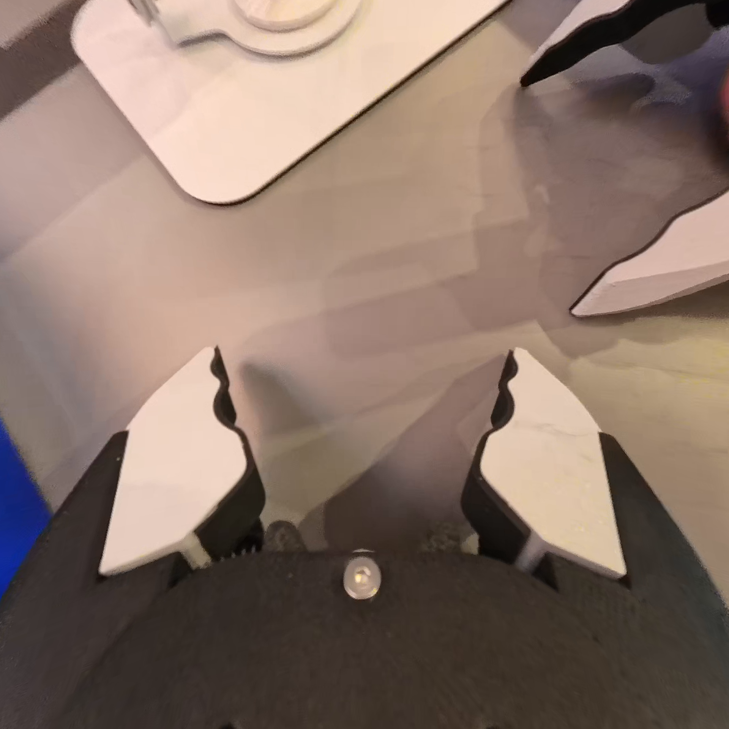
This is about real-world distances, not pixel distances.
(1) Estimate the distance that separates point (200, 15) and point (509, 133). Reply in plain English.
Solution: They're about 7.2 in apart.
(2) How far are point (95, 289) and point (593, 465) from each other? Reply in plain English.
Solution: Best guess: 8.7 in.
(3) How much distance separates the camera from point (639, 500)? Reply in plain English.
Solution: 2.5 in.
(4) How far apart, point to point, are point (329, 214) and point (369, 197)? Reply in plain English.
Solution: About 0.9 in apart.
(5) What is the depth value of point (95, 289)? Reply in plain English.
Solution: Somewhere near 6.2 in.
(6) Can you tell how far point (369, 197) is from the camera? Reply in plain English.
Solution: I'd estimate 6.1 in.
